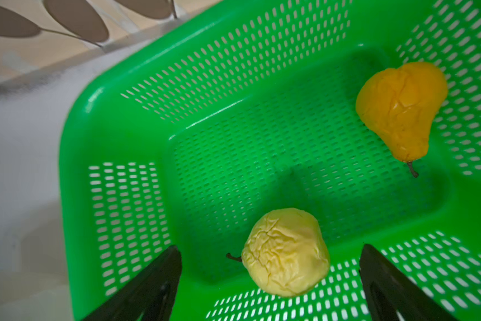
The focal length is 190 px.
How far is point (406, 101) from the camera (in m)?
0.15
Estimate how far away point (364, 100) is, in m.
0.18
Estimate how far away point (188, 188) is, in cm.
25.2
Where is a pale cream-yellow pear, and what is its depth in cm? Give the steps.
Pixel: (284, 252)
Endpoints: (252, 278), (320, 227)
Span in pixels = √((320 − 252)² + (278 − 227)²) = 85 px
Physical span ≈ 7.1 cm
Depth = focal length × physical span / span in pixels = 190 × 7.1 / 85 = 15.9 cm
